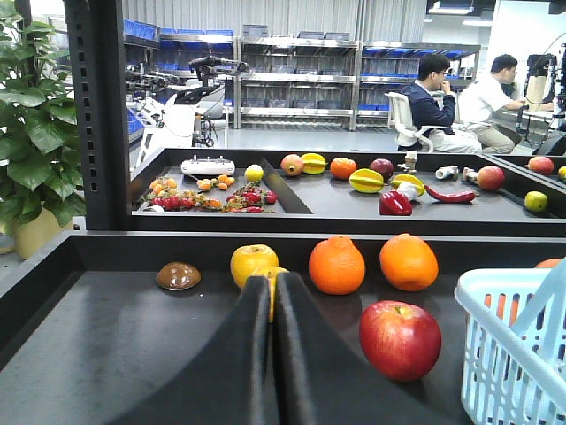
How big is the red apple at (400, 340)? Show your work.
Actual size ≈ 9.5 cm
Edge pixels: (360, 340), (440, 340)
Size in the image = 440 - 360 = 80 px
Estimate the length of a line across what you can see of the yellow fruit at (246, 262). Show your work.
Actual size ≈ 7.9 cm
Edge pixels: (231, 272), (271, 249)
Size in the image = √((271 - 231)² + (272 - 249)²) = 46 px
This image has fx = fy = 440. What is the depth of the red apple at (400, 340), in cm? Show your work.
Depth = focal length · actual size / size in the image = 440 · 9.5 / 80 = 52.2 cm
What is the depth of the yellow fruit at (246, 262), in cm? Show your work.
Depth = focal length · actual size / size in the image = 440 · 7.9 / 46 = 75.6 cm
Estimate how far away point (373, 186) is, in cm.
133.5
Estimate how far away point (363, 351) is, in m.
0.559
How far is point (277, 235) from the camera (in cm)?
80.7
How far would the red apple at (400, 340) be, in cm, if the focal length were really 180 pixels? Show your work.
Depth = focal length · actual size / size in the image = 180 · 9.5 / 80 = 21.4 cm
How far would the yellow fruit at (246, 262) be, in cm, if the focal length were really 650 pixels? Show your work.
Depth = focal length · actual size / size in the image = 650 · 7.9 / 46 = 111.6 cm
